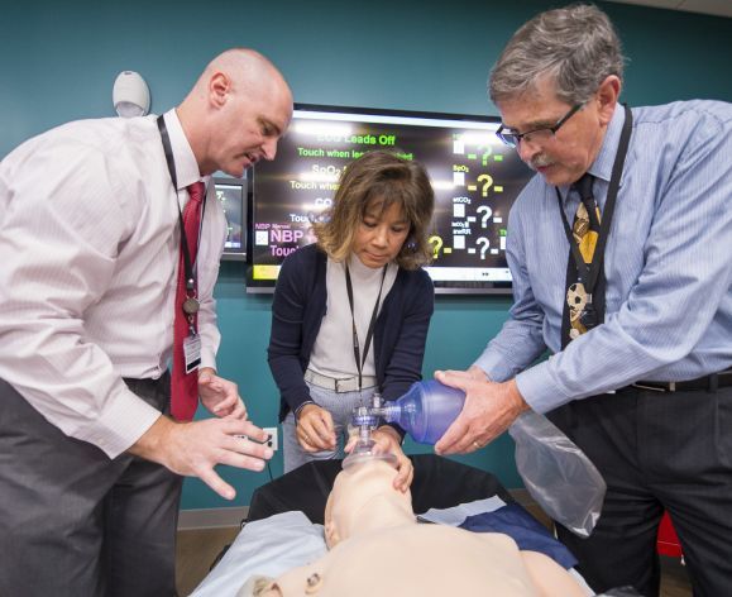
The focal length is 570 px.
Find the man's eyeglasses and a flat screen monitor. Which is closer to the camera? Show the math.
Man's eyeglasses: at (535, 133), depth ≈ 102.2 cm
Flat screen monitor: at (414, 137), depth ≈ 214.1 cm
Depths: 102.2 < 214.1
Closer: man's eyeglasses
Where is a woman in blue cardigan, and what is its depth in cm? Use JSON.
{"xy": [354, 310], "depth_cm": 147.0}
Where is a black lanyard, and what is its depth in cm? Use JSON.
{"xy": [606, 218], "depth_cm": 103.3}
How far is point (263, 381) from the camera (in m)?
2.12
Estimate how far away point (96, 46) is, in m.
1.96
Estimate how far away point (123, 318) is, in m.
1.05
